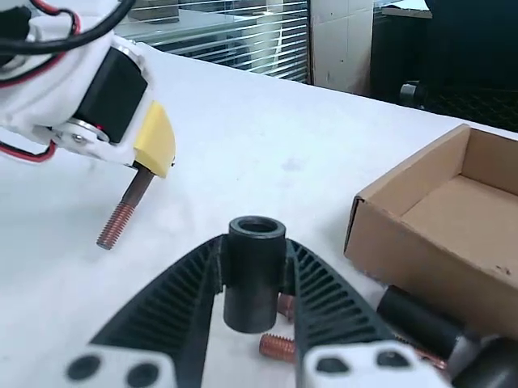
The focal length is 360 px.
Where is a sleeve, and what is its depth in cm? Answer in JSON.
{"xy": [255, 279], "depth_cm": 12.2}
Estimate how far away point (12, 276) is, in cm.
21.6
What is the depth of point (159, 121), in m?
0.180
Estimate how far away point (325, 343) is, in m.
0.083
